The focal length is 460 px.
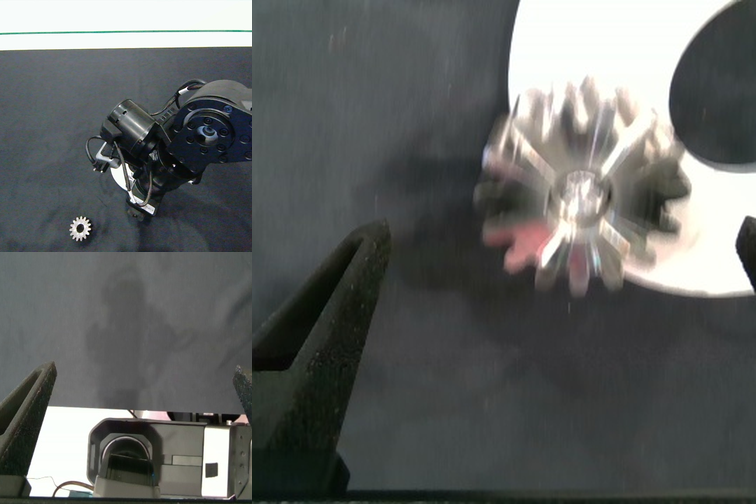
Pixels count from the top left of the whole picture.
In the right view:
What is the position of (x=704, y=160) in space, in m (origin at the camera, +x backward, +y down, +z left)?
(-0.136, -0.028, -0.061)

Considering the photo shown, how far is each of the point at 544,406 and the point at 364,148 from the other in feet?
0.438

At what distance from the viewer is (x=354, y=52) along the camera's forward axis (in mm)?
131

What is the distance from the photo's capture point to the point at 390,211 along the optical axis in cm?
15.8

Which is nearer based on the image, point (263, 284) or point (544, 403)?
point (263, 284)

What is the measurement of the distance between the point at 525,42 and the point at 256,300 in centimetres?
14.4

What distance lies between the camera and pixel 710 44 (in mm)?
119

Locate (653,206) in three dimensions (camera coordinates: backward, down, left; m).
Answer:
(-0.105, -0.011, -0.035)

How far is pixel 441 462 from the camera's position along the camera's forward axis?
0.767 ft

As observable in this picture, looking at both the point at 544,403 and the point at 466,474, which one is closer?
the point at 544,403

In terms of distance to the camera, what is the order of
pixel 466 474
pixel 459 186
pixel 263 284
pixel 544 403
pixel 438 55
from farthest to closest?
pixel 466 474, pixel 544 403, pixel 263 284, pixel 459 186, pixel 438 55

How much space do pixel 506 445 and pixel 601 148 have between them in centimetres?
17.1

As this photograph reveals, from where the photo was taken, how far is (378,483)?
0.815 feet

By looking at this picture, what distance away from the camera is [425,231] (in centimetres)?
16.1

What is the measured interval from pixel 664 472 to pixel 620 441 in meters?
0.033

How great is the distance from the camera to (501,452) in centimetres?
22.5

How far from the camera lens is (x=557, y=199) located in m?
0.107
